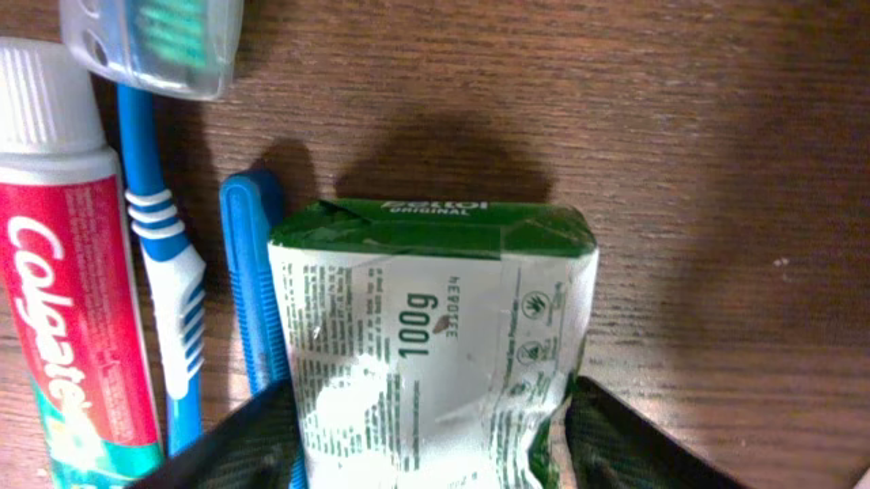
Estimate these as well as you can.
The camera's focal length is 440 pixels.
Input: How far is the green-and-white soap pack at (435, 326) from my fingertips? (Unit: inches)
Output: 1.2
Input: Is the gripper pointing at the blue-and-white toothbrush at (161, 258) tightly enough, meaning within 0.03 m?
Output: no
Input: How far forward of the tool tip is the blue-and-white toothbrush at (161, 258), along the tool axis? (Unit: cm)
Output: 1.2
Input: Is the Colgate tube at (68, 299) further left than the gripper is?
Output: yes
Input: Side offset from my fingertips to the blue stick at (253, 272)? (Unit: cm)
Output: left by 3.8
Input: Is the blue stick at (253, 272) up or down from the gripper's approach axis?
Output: up
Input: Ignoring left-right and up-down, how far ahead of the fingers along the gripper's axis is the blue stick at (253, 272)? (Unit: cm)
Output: 1.0
